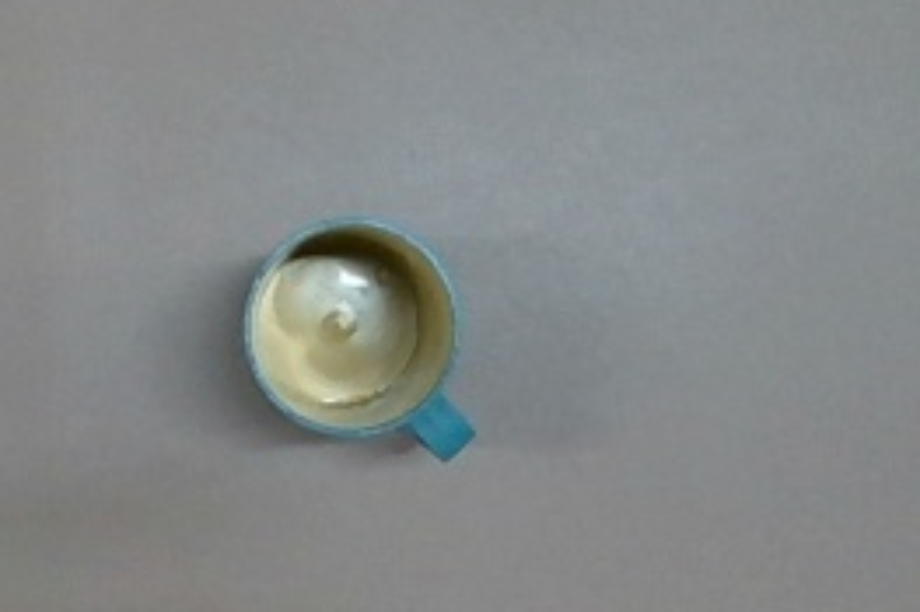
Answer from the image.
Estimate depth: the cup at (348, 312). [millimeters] 595 millimeters
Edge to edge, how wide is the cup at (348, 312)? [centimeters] 8.9 centimeters
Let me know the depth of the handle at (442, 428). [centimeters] 57.7 centimeters
